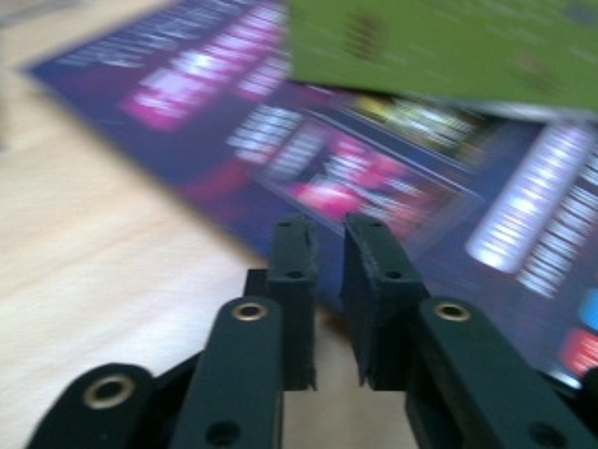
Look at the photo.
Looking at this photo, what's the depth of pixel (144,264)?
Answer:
Pixel (144,264) sits about 5.3 inches away.
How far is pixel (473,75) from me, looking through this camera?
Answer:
6.9 inches.
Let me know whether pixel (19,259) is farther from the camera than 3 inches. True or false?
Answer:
true
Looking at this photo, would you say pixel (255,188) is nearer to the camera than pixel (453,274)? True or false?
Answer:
false
